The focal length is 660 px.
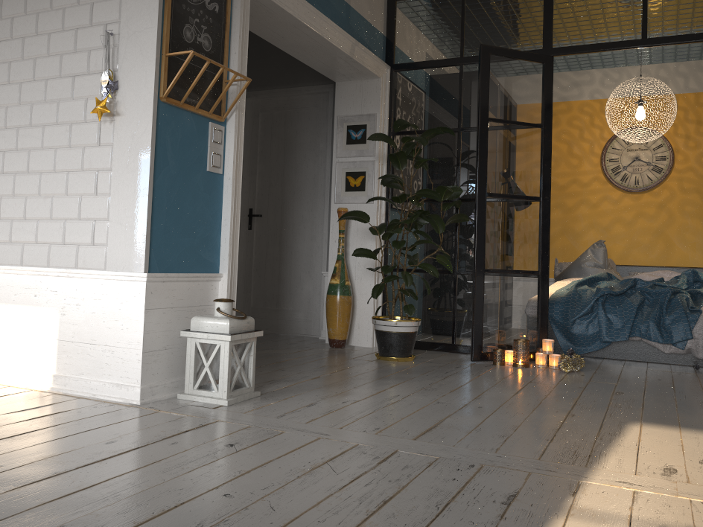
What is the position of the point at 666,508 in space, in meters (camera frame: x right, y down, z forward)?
(0.91, 0.71, 1.96)

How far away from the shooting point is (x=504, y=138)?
4.83 metres

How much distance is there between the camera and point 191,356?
316cm

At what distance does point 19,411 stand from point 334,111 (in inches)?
142

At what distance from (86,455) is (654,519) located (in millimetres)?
1761

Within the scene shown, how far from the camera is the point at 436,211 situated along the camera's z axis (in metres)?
5.36

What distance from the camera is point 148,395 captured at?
3058mm

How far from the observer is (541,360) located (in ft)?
15.2

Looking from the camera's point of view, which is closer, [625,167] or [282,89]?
[282,89]

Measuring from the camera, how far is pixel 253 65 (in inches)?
246

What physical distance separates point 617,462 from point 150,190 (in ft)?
7.33

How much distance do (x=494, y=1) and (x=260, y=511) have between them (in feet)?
15.0

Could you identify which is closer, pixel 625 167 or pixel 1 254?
pixel 1 254

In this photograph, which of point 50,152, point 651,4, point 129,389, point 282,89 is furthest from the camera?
point 282,89

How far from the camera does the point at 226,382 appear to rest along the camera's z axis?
3080 millimetres

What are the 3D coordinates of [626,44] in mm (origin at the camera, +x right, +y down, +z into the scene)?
(2011, -1602, 4751)

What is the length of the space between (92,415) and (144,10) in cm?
185

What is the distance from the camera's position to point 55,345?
3258 millimetres

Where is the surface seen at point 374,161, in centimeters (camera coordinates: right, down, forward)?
(19, -85, 541)

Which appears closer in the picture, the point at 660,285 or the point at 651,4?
the point at 651,4

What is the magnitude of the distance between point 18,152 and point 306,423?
6.74ft

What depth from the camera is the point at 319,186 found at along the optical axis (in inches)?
238

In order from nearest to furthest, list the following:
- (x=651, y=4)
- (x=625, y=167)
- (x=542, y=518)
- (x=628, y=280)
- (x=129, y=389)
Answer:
(x=542, y=518) → (x=129, y=389) → (x=651, y=4) → (x=628, y=280) → (x=625, y=167)
